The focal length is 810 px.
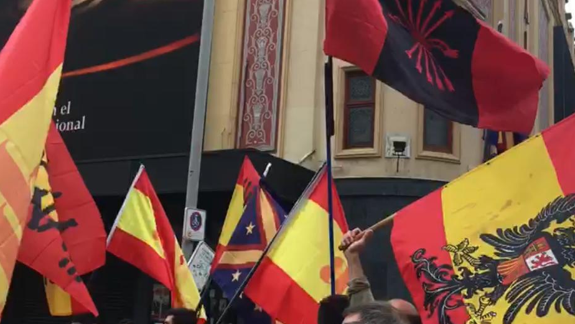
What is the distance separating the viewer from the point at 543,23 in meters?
21.3

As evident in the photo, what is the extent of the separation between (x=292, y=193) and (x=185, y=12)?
171 inches

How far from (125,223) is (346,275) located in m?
2.64

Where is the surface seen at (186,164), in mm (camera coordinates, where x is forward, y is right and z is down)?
(13573, -1683, 42)

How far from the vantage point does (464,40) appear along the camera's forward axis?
18.2ft

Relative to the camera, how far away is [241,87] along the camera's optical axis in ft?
46.8

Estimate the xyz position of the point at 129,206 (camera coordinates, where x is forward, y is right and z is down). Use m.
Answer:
(8.12, -1.58, 0.45)

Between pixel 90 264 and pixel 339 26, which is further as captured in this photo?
pixel 90 264

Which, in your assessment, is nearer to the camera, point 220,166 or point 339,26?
point 339,26

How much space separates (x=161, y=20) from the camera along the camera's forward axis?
15035 mm

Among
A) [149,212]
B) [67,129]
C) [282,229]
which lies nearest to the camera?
[282,229]

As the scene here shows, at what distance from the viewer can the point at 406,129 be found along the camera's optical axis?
43.4 ft

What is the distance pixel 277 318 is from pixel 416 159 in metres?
7.72

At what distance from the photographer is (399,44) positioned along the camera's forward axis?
5.43 metres

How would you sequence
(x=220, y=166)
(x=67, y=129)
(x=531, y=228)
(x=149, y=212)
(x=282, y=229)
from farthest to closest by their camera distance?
1. (x=67, y=129)
2. (x=220, y=166)
3. (x=149, y=212)
4. (x=282, y=229)
5. (x=531, y=228)

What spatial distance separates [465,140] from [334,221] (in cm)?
736

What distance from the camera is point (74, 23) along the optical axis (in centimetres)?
1617

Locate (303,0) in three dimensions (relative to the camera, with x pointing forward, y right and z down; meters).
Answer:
(14.17, 0.29, -2.83)

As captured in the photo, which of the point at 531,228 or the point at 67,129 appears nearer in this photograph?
the point at 531,228

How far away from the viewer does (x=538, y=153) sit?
4.15 metres

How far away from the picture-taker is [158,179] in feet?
44.9

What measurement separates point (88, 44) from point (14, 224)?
501 inches

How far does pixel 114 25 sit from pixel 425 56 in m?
11.2
